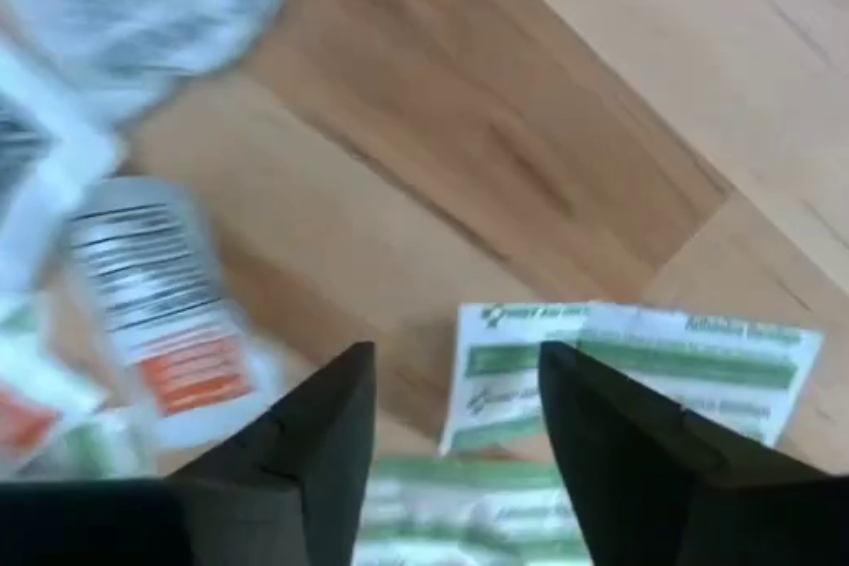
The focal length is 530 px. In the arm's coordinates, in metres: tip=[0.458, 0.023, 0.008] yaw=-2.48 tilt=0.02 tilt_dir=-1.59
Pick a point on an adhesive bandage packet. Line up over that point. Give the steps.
Adhesive bandage packet: pixel (724, 362)
Where the gripper would land: (456, 328)
Error right in the image ≈ 0.069 m
Error up in the image ≈ -0.012 m
Image right, in the arm's axes = (cos(yaw), sin(yaw)) = (cos(-2.48), sin(-2.48)) = (-0.789, -0.614)
Image up, in the arm's axes = (-sin(yaw), cos(yaw)) = (0.614, -0.789)
Move = error right × image right + error up × image up = 0.069 × (-0.789, -0.614) + (-0.012) × (0.614, -0.789) = (-0.062, -0.033) m
Goal = tip + move = (0.458, 0.023) + (-0.062, -0.033) = (0.396, -0.010) m
Distance to move = √((-0.062)² + (-0.033)²) = 0.070 m
Already lined up (within 0.02 m)? 0.070 ≥ 0.02, so no
